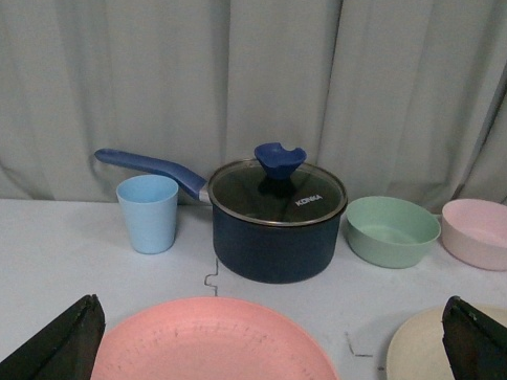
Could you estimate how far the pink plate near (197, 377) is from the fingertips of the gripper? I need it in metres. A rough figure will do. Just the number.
0.32

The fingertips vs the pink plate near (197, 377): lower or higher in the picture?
higher

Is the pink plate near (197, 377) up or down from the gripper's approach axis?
down

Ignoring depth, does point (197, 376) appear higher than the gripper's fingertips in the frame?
no

